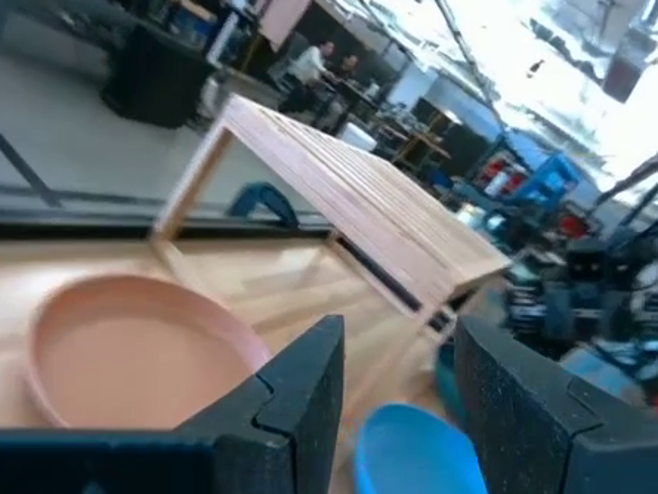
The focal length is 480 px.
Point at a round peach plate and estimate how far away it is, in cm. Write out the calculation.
Location: (144, 351)
Opposite edges: (31, 352), (268, 352)
Apparent size = 268 - 31 = 237 px
Real size ~ 18.0 cm
Distance = focal length * real size / apparent size = 480 * 18.0 / 237 = 36.5 cm
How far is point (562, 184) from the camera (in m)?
3.289
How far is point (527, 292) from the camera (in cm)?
60.5
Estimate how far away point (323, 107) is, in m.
4.899
